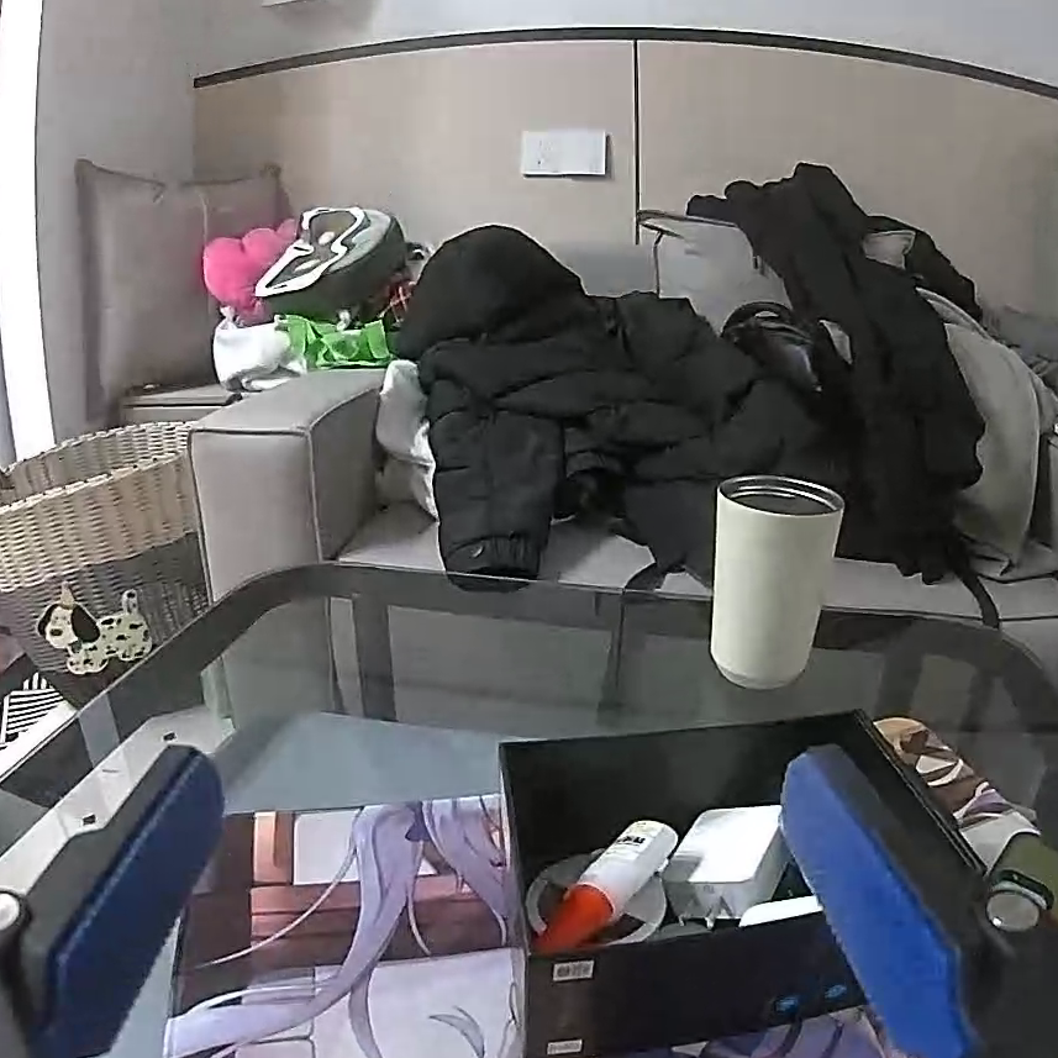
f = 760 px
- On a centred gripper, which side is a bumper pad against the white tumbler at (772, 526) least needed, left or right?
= left
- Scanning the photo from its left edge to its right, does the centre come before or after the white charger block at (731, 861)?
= before
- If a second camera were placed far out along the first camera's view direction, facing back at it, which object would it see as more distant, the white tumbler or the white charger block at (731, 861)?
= the white charger block
